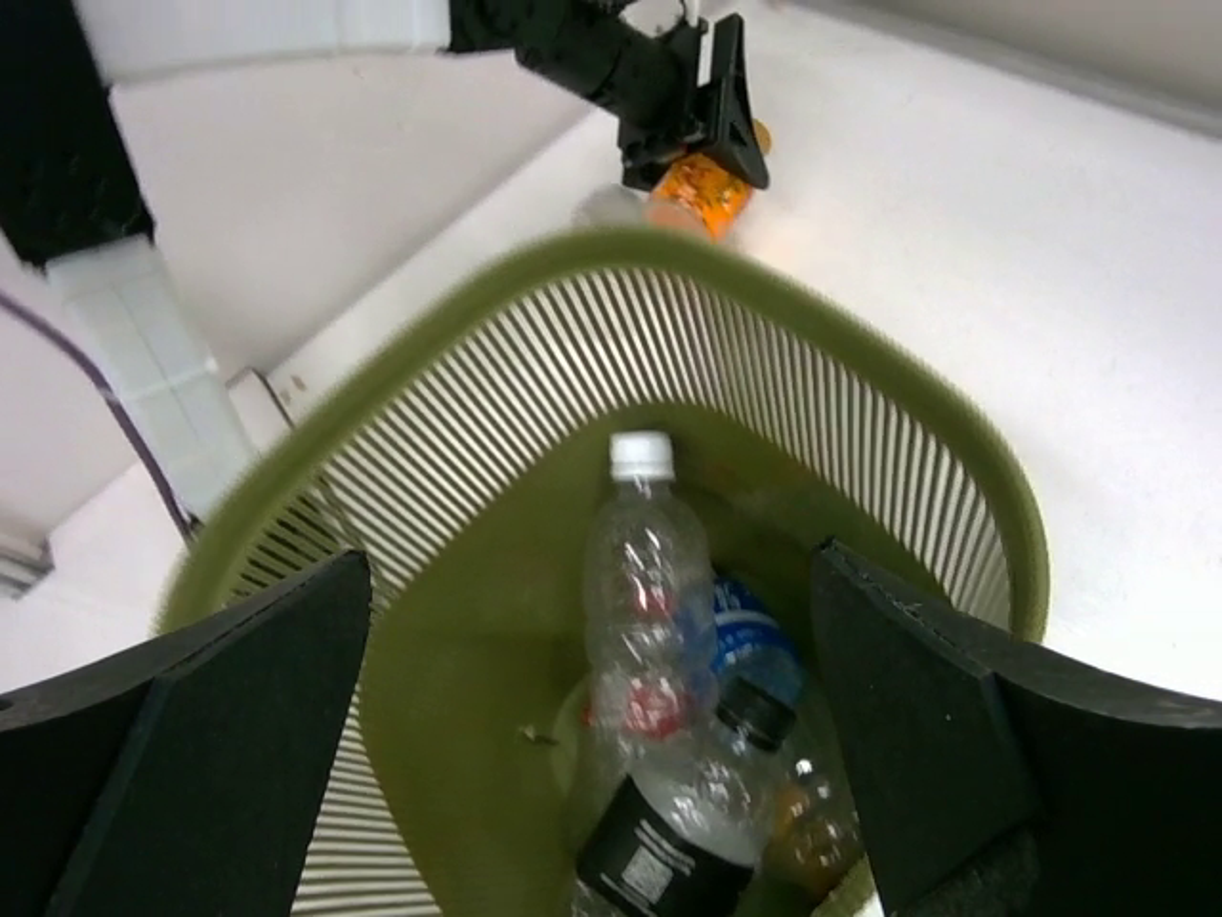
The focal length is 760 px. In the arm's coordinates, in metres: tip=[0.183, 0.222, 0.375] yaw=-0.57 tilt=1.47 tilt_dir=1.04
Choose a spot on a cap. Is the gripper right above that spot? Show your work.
Cap: at (749, 707)
Spot straight below the gripper: (754, 769)
Gap right in the picture ≈ 0.001 m
Gap up in the picture ≈ 0.023 m
Picture right, in the arm's axes = (cos(yaw), sin(yaw)) = (cos(-0.57), sin(-0.57)) = (0.842, -0.540)
Picture up, in the arm's axes = (-sin(yaw), cos(yaw)) = (0.540, 0.842)
Move = gap right × picture right + gap up × picture up = 0.001 × (0.842, -0.540) + 0.023 × (0.540, 0.842) = (0.013, 0.019) m
Goal = tip + move = (0.183, 0.222) + (0.013, 0.019) = (0.196, 0.241) m
Distance to move = √(0.013² + 0.019²) = 0.023 m
Lined up (within 0.02 m)? 0.023 ≥ 0.02, so no
